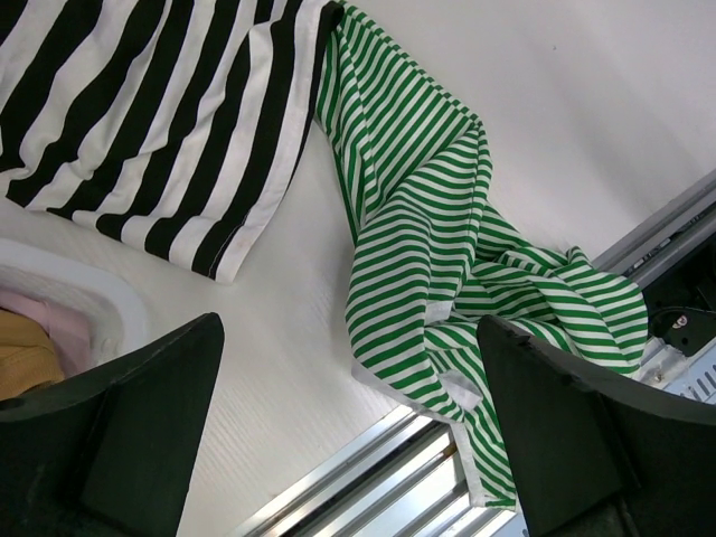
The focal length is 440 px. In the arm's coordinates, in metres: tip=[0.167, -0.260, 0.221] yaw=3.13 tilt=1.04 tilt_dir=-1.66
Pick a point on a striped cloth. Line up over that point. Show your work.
Striped cloth: pixel (441, 262)
Where the gripper would land: (320, 340)
Gap right in the image ≈ 0.082 m
Gap up in the image ≈ 0.056 m
Image right, in the arm's axes = (cos(yaw), sin(yaw)) = (cos(3.13), sin(3.13)) = (-1.000, 0.012)
Image up, in the arm's axes = (-sin(yaw), cos(yaw)) = (-0.012, -1.000)
Move = gap right × image right + gap up × image up = 0.082 × (-1.000, 0.012) + 0.056 × (-0.012, -1.000) = (-0.083, -0.055) m
New position = tip + move = (0.167, -0.260) + (-0.083, -0.055) = (0.084, -0.315) m
Length of the move = √((-0.083)² + (-0.055)²) = 0.100 m
Already lined up (within 0.02 m)? 0.100 ≥ 0.02, so no
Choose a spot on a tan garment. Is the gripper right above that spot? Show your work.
Tan garment: pixel (28, 358)
Where the gripper would land: (320, 340)
Gap right in the image ≈ -0.185 m
Gap up in the image ≈ -0.016 m
Image right, in the arm's axes = (cos(yaw), sin(yaw)) = (cos(3.13), sin(3.13)) = (-1.000, 0.012)
Image up, in the arm's axes = (-sin(yaw), cos(yaw)) = (-0.012, -1.000)
Move = gap right × image right + gap up × image up = -0.185 × (-1.000, 0.012) + (-0.016) × (-0.012, -1.000) = (0.185, 0.014) m
New position = tip + move = (0.167, -0.260) + (0.185, 0.014) = (0.352, -0.246) m
Length of the move = √(0.185² + 0.014²) = 0.186 m
Lined up (within 0.02 m)? 0.186 ≥ 0.02, so no
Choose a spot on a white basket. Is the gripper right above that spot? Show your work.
White basket: pixel (34, 273)
Where the gripper would land: (320, 340)
Gap right in the image ≈ -0.169 m
Gap up in the image ≈ 0.032 m
Image right, in the arm's axes = (cos(yaw), sin(yaw)) = (cos(3.13), sin(3.13)) = (-1.000, 0.012)
Image up, in the arm's axes = (-sin(yaw), cos(yaw)) = (-0.012, -1.000)
Move = gap right × image right + gap up × image up = -0.169 × (-1.000, 0.012) + 0.032 × (-0.012, -1.000) = (0.169, -0.034) m
New position = tip + move = (0.167, -0.260) + (0.169, -0.034) = (0.336, -0.294) m
Length of the move = √(0.169² + (-0.034)²) = 0.172 m
Lined up (within 0.02 m)? 0.172 ≥ 0.02, so no
